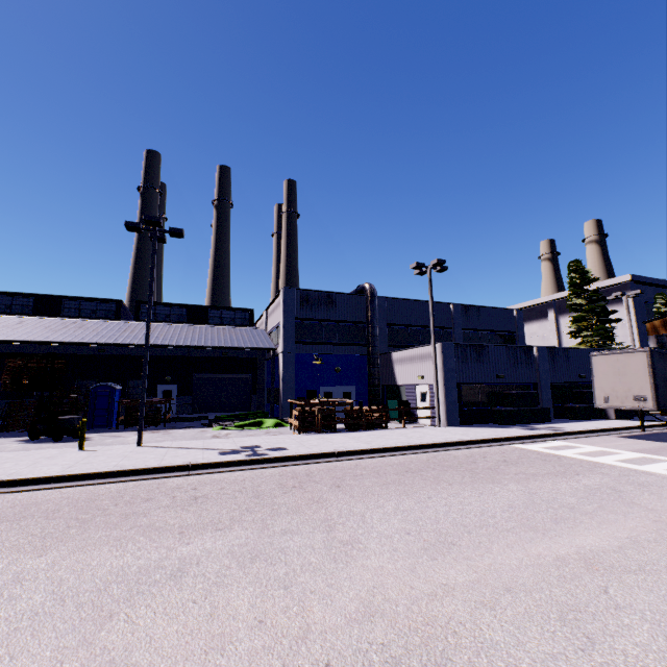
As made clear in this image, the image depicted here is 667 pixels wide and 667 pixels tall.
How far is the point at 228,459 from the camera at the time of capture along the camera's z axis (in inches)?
443

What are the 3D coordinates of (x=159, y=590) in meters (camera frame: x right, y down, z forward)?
(-2.31, 3.42, 4.44)

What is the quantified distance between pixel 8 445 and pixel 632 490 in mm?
23935

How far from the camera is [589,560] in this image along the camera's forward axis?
5062mm

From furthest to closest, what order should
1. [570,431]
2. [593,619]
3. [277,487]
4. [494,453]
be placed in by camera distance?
[570,431] → [494,453] → [277,487] → [593,619]

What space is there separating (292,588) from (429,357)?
1845cm

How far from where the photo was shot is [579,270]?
3116 cm

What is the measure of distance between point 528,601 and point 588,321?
110 feet

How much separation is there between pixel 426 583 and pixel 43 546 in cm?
637

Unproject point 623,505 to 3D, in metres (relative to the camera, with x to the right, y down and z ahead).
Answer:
(6.34, 3.77, 7.29)

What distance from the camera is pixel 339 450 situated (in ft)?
41.0

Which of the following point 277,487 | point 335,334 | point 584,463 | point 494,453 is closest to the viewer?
point 277,487

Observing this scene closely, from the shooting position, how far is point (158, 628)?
3.73m

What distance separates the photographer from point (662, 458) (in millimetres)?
11891

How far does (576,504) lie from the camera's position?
24.2 feet

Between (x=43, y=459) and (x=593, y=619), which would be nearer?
(x=593, y=619)

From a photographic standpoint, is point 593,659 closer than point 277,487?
Yes

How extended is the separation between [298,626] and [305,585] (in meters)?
0.80

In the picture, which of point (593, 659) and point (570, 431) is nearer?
point (593, 659)

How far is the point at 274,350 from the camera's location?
2612cm

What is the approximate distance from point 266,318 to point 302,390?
34.6 feet

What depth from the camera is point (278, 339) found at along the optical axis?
27906 mm

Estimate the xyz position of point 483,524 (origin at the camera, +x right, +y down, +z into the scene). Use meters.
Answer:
(2.87, 3.67, 6.40)
